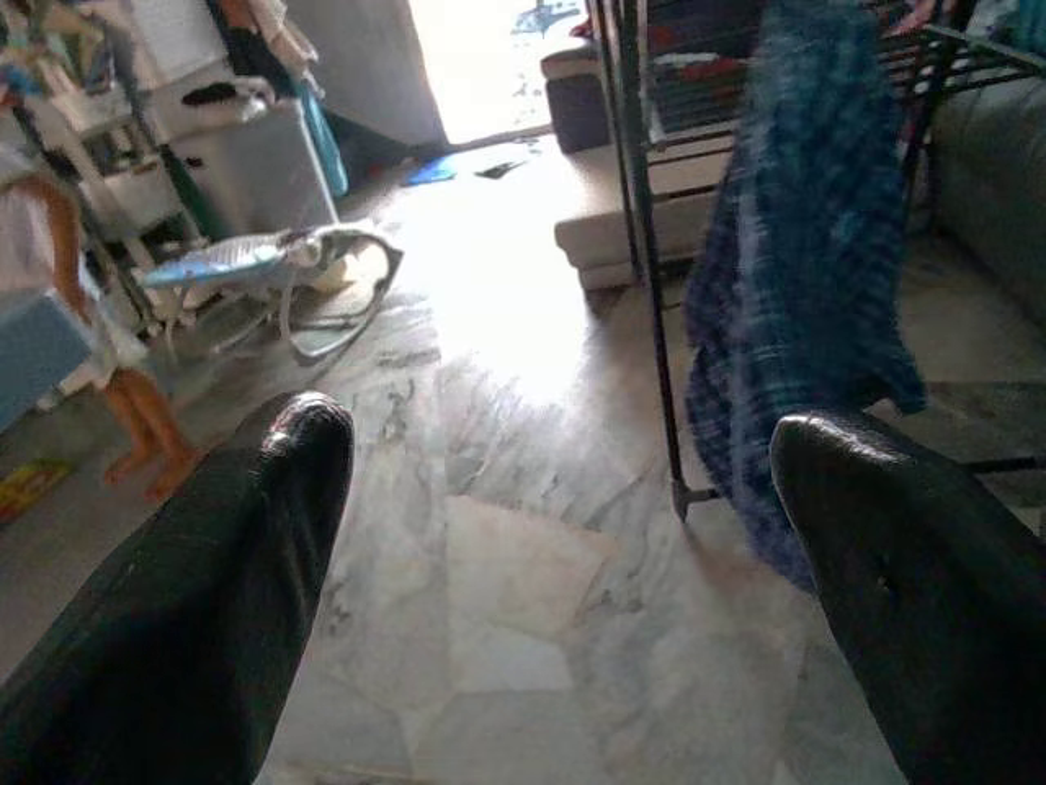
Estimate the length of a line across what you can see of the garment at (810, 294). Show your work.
Physical span ≈ 13.1 cm
Edge pixels: (687, 296), (896, 293)
Span in pixels = √((896 - 687)² + (296 - 293)²) = 209 px
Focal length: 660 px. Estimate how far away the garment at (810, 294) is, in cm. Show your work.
Depth = focal length × physical span / span in pixels = 660 × 13.1 / 209 = 41.4 cm
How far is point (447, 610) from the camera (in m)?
0.92
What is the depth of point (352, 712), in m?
0.84
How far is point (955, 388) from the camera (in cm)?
102.5
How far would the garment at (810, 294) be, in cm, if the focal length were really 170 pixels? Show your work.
Depth = focal length × physical span / span in pixels = 170 × 13.1 / 209 = 10.7 cm
